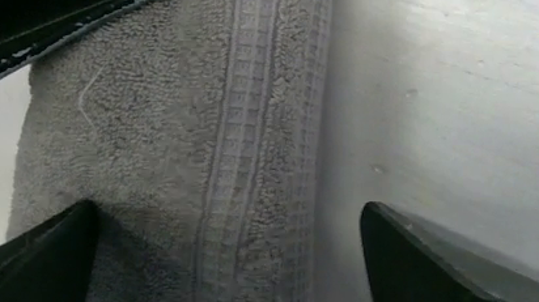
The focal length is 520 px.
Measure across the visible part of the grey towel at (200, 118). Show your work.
True size ≈ 8.7 cm
Endpoints: (26, 118), (318, 118)
Apparent size = 318 - 26 = 292 px
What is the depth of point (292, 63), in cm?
13.2
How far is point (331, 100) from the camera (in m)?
0.168
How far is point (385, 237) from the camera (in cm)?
13.0
